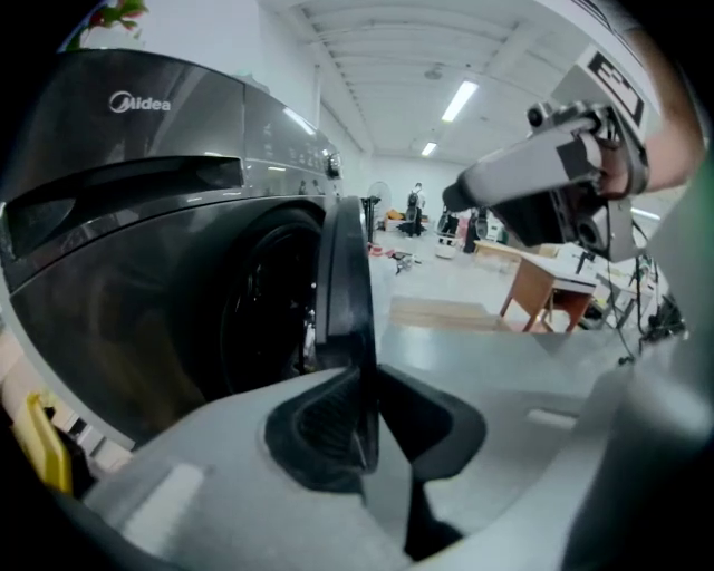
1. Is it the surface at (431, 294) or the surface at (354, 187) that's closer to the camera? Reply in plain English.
Of the surface at (354, 187) and the surface at (431, 294), the one nearer the lens is the surface at (431, 294).
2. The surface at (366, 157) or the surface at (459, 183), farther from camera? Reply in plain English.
Of the surface at (366, 157) and the surface at (459, 183), the one farther from the camera is the surface at (366, 157).
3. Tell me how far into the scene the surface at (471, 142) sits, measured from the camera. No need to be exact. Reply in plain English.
The camera is separated from the surface at (471, 142) by 274 centimeters.
